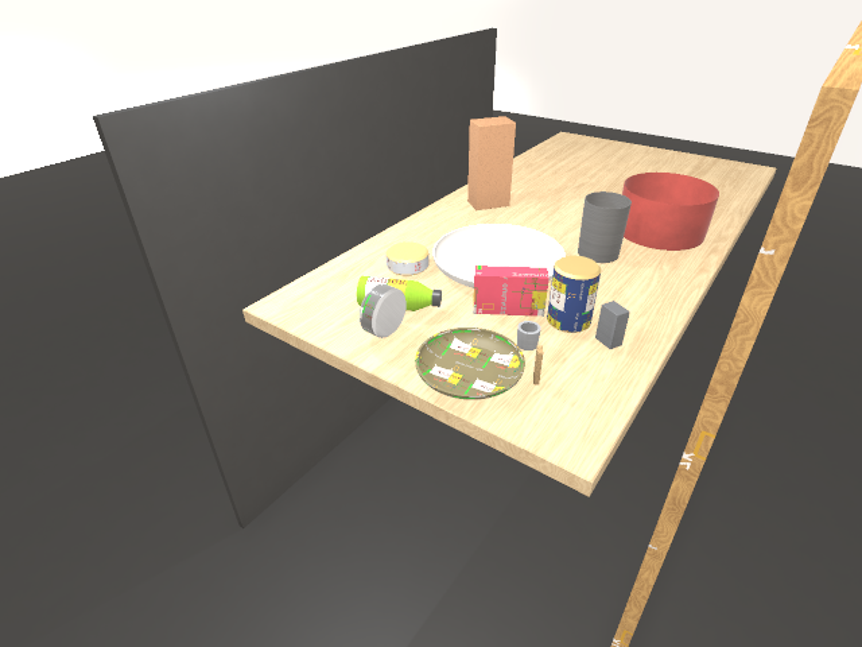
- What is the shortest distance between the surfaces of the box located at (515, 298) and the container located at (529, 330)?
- 6 cm
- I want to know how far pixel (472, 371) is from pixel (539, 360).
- 11 cm
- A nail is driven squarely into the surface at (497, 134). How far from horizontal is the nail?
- 0°
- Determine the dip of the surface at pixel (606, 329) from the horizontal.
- 89°
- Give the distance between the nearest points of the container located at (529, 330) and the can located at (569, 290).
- 5 cm
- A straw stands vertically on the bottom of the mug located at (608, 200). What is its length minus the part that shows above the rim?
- 11 cm
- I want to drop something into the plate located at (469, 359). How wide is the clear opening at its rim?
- 16 cm
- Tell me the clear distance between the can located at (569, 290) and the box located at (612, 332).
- 2 cm
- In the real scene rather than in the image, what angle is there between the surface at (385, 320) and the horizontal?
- 90°
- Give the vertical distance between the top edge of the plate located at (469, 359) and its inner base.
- 2 cm
